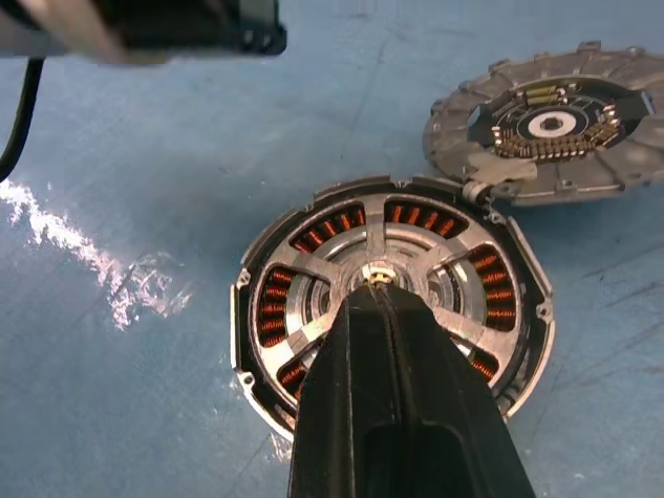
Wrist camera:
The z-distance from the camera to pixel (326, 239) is 13.3 centimetres.
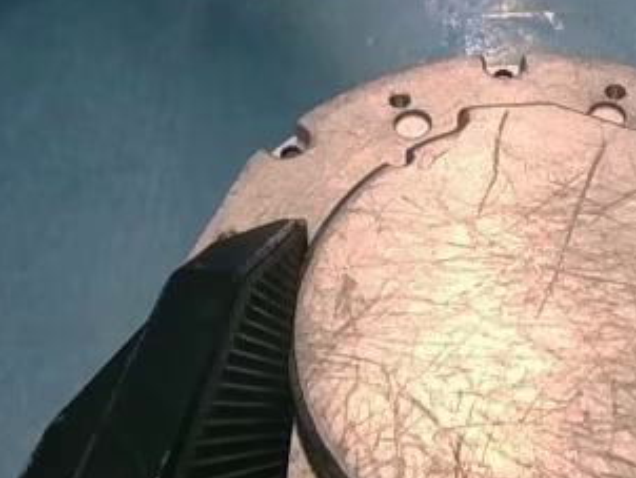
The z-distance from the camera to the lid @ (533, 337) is 8.7 centimetres.
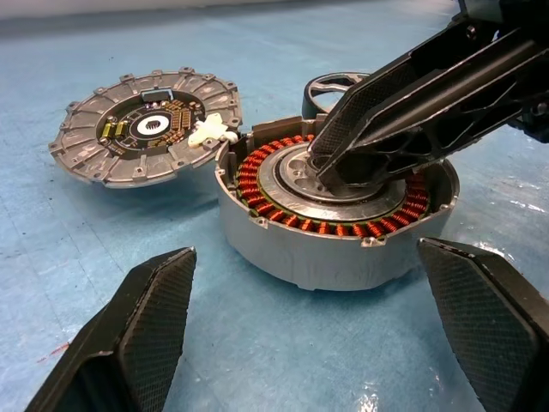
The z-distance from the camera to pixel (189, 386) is 9.6 centimetres.
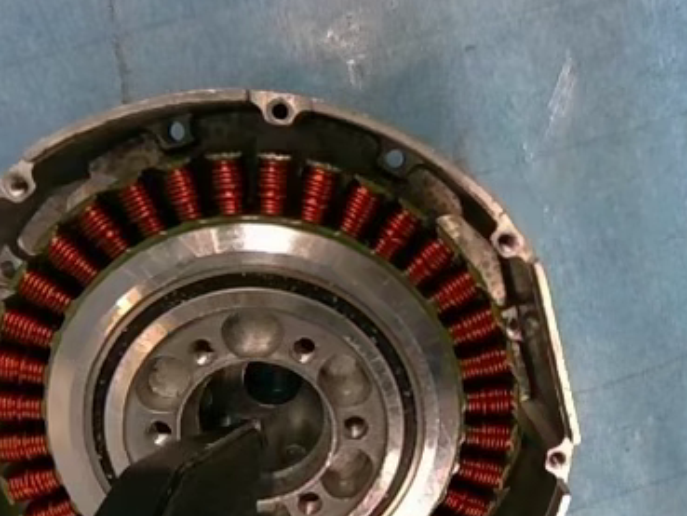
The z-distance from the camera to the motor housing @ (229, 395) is 12.3 centimetres.
